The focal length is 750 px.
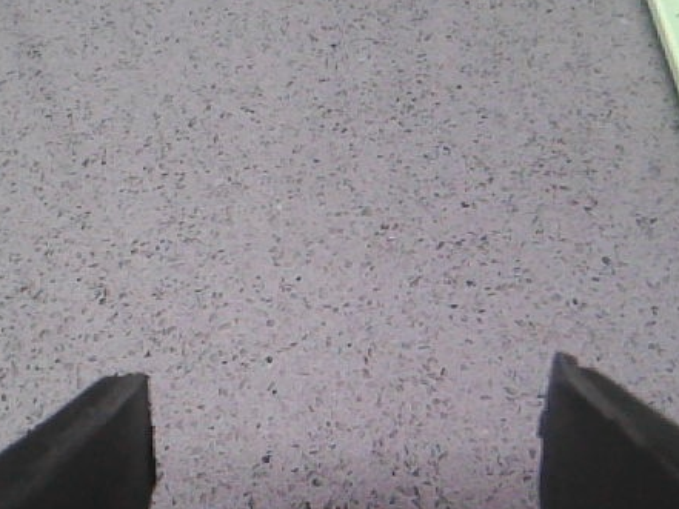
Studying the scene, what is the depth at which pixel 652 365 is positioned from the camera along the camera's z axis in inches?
9.59

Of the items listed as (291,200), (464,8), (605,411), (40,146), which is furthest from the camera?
(464,8)

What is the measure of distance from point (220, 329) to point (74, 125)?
0.386 feet

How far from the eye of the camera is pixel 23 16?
349 millimetres

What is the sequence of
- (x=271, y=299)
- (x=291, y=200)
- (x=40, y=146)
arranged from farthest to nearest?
(x=40, y=146)
(x=291, y=200)
(x=271, y=299)

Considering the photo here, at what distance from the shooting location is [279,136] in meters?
0.303

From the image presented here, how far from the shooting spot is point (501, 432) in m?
0.234

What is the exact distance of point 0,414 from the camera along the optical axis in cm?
24.6

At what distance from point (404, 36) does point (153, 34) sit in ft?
0.368

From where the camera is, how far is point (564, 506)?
0.107 meters

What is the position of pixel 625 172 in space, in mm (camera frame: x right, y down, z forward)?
(108, -31, 285)

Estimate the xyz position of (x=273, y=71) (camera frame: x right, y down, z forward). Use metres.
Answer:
(-0.028, -0.079, 0.323)

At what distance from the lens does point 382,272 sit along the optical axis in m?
0.266

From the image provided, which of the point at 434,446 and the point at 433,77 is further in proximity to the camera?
the point at 433,77

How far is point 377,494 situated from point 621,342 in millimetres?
94

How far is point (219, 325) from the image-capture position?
25.8cm

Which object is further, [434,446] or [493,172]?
[493,172]

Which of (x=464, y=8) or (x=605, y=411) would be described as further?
(x=464, y=8)

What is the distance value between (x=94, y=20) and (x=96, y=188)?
3.88 inches

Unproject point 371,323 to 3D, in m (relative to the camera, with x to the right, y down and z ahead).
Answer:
(0.011, 0.023, 0.256)

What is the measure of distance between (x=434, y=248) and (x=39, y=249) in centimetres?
14.5

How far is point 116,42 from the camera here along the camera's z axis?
1.107 ft

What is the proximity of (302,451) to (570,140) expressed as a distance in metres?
0.158
